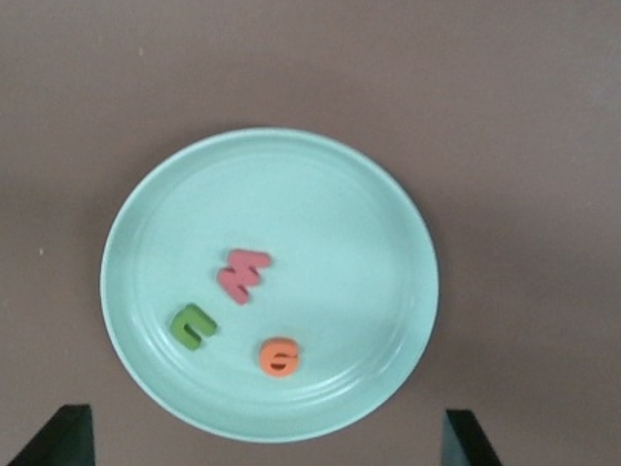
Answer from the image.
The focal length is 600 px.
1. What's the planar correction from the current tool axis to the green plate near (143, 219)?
left by 8.6 centimetres, up by 3.0 centimetres
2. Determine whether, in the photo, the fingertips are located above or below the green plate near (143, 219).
below
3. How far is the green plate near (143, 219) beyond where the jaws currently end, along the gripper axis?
19.0 centimetres
